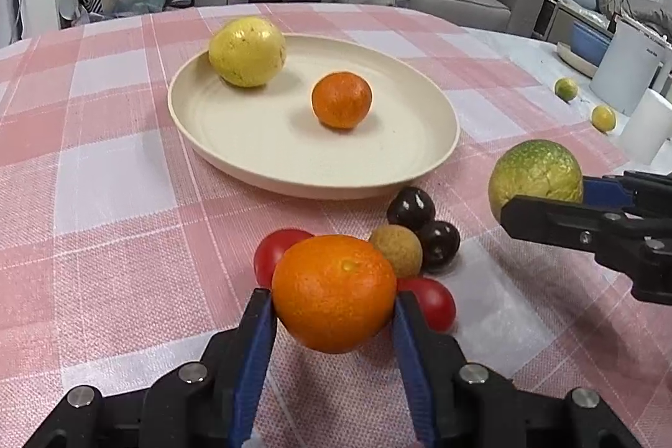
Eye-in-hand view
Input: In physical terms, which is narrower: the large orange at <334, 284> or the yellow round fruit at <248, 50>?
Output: large orange
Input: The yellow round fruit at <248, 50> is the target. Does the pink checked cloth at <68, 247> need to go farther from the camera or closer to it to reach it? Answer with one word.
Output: farther
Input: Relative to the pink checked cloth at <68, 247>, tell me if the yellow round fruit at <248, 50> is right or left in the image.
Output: right
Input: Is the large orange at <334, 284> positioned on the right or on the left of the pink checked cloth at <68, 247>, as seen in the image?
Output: right
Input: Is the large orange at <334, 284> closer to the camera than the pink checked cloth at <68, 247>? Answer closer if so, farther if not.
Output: closer
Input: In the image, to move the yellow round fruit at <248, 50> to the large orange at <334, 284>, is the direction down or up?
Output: down
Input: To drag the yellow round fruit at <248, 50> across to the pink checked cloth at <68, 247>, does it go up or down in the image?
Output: down
